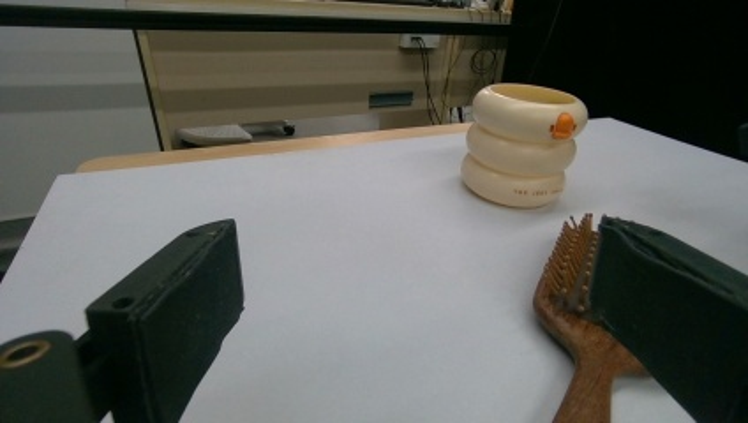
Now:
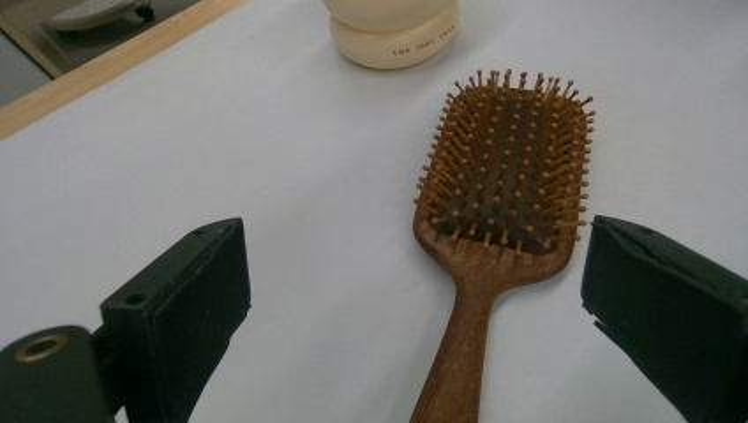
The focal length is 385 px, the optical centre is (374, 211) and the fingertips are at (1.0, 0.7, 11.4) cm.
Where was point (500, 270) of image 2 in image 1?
[620, 351]
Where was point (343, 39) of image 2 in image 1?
[470, 174]
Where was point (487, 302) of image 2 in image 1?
[610, 373]
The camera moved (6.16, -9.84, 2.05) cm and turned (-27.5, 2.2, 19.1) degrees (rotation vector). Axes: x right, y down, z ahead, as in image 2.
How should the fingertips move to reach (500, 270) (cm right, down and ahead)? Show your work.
Same point in image 1: (620, 351)
Lens distortion: small
Without the rotation = (620, 351) rotated by (27.5, -2.2, -19.1) degrees = (599, 80)
Disparity in y = 80 - 270 = -190 px
Pixels from centre = 80 - 211 = -131 px
Depth = (focal length · move down - pixels from centre · move ahead) / disparity = (385 · (-9.84) - (-131) · 2.05) / (-190) = (-3788.4 - (-268.55)) / (-190) = -3519.85 / (-190) = 18.5 cm
Right of the camera = (x - centre x) · depth / focal length = (500 - 374) · 18.5 / 385 = 6.1 cm
Down from the camera = (y - centre y) · depth / focal length = (270 - 211) · 18.5 / 385 = 2.8 cm
Offset = (right, down, depth) - fingertips = (6.1, 2.8, 18.5) - (1.0, 0.7, 11.4) = (5.1, 2.1, 7.1) cm
Would closing now pinch that exact spot? no
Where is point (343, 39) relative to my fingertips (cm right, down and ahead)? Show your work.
Same point in image 1: (470, 174)
Lens distortion: small
Without the rotation = (470, 174) rotated by (27.5, -2.2, -19.1) degrees = (417, -70)
Disparity in y = -70 - 39 = -109 px
Pixels from centre = -70 - 211 = -281 px
Depth = (focal length · move down - pixels from centre · move ahead) / disparity = (385 · (-9.84) - (-281) · 2.05) / (-109) = (-3788.4 - (-576.05)) / (-109) = -3212.35 / (-109) = 29.5 cm
Right of the camera ≈ -2.4 cm
Down from the camera ≈ -13.3 cm
Offset = (right, down, depth) - fingertips = (-2.4, -13.3, 29.5) - (1.0, 0.7, 11.4) = (-3.4, -14.0, 18.1) cm
Would closing now pinch that exact spot? no
